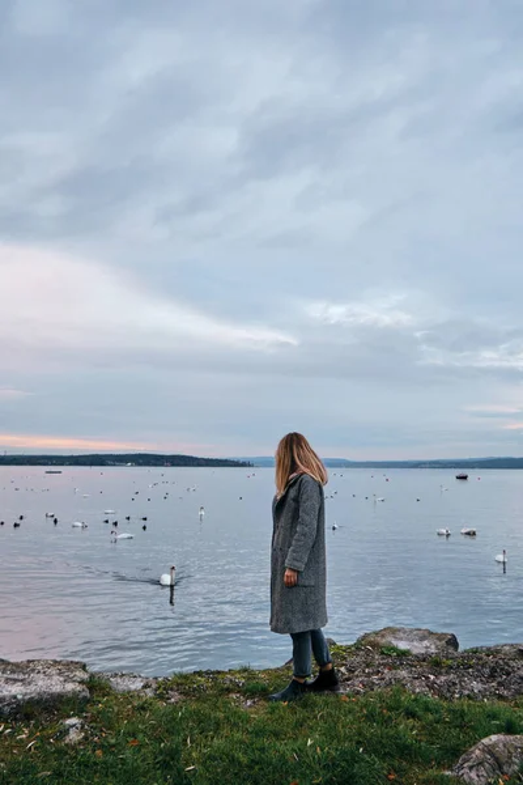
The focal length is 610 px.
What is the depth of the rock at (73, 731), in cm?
589.1
